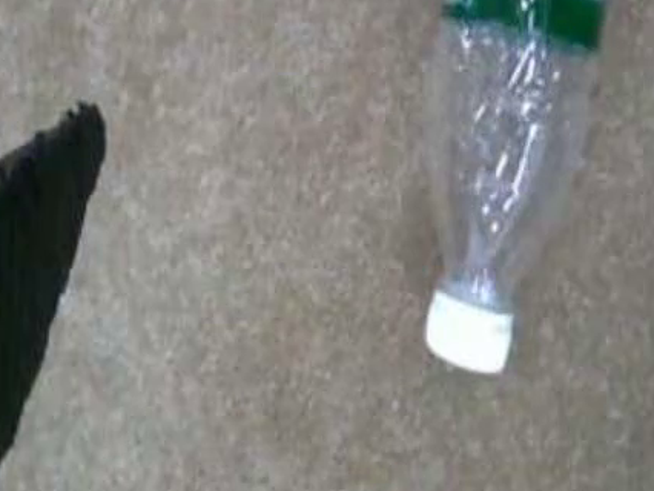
Q: distance camera point (373, 241)
[centimeters] Round it.
A: 33 cm
Q: Need the closer of point (14, 249) and point (82, 292) to the camera.
A: point (14, 249)
Q: Can you estimate how far point (292, 85) is from point (607, 181)? [centimeters] Round it.
A: 14 cm
Q: Measure the straight-line distance from point (82, 292) to point (373, 241). [centimeters] Round it.
A: 13 cm
Q: depth from camera for point (195, 126)
[centimeters] Round it.
A: 33 cm
Q: Between point (195, 126) and point (252, 459), how far is it? [centimeters] Round it.
A: 11 cm
Q: Report the depth value at point (607, 181). [centimeters] Round it.
A: 32 cm
Q: What's the camera depth reading for point (292, 85)? [centimeters] Round it.
A: 33 cm
